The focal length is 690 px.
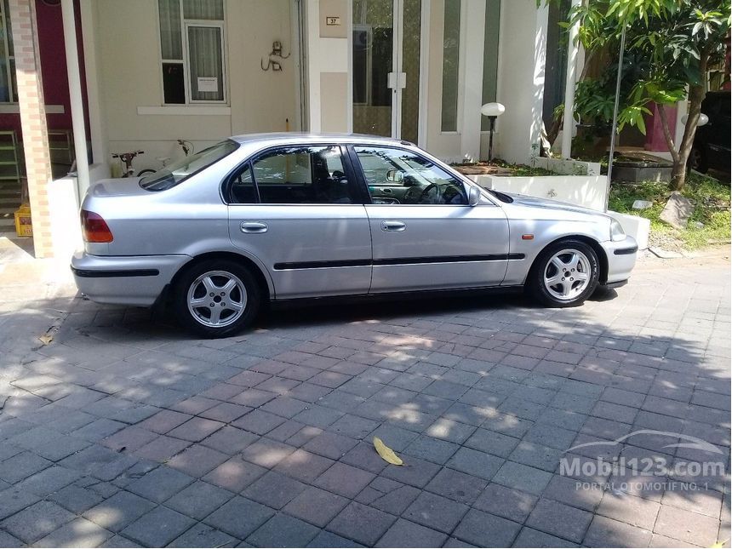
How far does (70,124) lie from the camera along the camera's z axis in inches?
463

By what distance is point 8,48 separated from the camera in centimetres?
1160

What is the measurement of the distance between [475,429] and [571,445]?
538 mm

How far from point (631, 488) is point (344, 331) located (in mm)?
2881

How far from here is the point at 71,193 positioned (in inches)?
317

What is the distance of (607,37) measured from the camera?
1016cm

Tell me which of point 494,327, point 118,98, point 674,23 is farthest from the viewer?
point 118,98

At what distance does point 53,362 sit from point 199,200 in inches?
64.5

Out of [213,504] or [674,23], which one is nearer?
[213,504]

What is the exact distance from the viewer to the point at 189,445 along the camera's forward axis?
12.5ft

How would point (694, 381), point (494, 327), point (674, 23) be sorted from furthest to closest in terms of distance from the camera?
point (674, 23) > point (494, 327) > point (694, 381)

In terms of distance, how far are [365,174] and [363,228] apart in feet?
1.66

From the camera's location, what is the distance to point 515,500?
3.28 m

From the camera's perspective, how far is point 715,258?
8.72 m

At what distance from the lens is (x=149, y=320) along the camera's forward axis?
6.12m

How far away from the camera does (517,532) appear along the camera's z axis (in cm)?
304

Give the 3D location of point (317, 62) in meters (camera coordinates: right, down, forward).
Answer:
(-0.69, -2.97, 9.62)

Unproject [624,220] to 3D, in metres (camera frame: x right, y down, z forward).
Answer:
(3.36, -0.70, 8.93)

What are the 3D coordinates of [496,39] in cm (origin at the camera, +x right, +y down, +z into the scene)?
(221, -398, 1162)

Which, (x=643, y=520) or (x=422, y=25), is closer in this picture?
(x=643, y=520)

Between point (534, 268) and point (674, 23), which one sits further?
point (674, 23)

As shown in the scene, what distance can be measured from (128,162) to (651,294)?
8.04m

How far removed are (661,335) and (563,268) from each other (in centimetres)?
108
